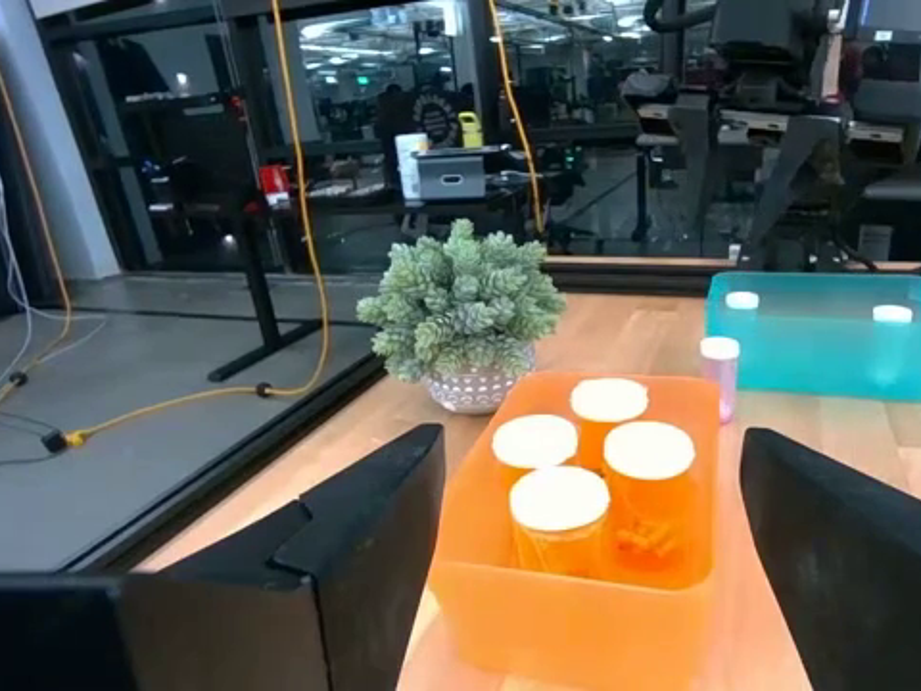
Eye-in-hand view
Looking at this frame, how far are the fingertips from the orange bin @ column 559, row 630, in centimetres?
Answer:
17.3
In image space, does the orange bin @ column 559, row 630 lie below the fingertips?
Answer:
yes
